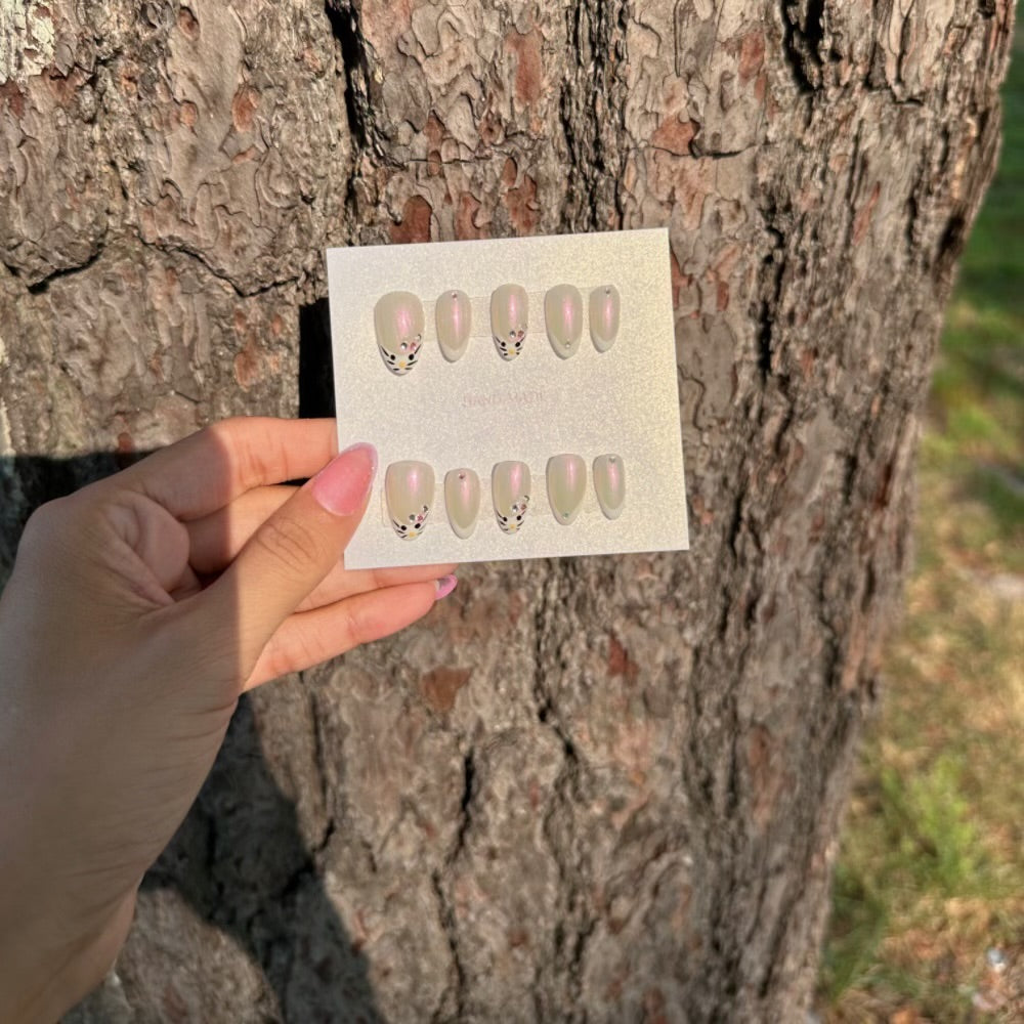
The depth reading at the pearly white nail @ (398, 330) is 420 mm.
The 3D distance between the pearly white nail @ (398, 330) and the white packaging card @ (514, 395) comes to 38 mm.
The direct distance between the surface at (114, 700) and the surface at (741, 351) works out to 205 mm.
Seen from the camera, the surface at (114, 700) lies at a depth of 396 mm.
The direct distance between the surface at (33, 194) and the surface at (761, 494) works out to 231 mm.
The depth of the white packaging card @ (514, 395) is 426 mm.
